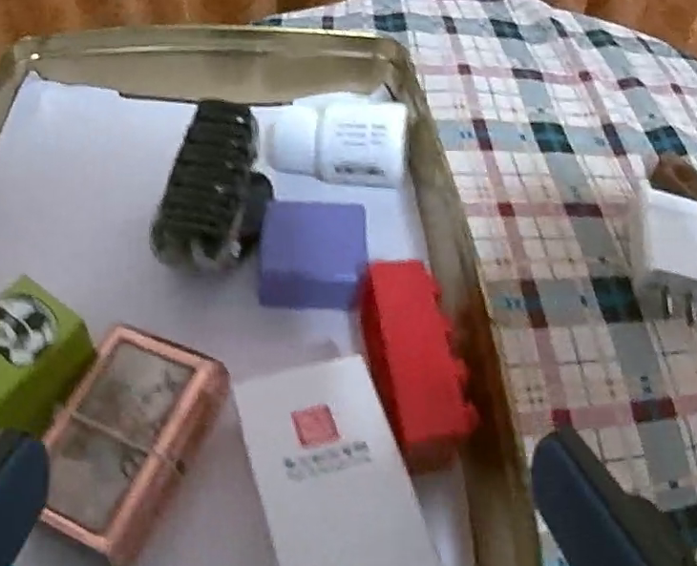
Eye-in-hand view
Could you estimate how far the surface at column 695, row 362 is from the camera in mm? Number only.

217

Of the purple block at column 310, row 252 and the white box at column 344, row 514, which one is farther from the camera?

purple block

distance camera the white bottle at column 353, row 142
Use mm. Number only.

224

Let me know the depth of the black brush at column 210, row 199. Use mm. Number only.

190

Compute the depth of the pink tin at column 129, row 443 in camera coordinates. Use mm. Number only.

155

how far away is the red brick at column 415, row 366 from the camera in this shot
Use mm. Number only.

167

